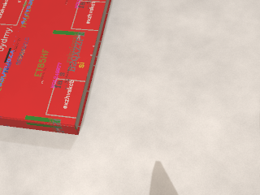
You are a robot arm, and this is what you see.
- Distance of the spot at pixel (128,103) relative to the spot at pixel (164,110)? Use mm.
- about 32 mm
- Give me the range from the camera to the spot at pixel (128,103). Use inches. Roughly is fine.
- about 13 in
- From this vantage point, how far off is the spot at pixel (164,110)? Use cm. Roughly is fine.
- about 33 cm
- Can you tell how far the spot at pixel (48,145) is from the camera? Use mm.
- about 326 mm
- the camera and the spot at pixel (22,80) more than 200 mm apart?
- yes
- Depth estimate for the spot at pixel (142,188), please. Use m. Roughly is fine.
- about 0.30 m
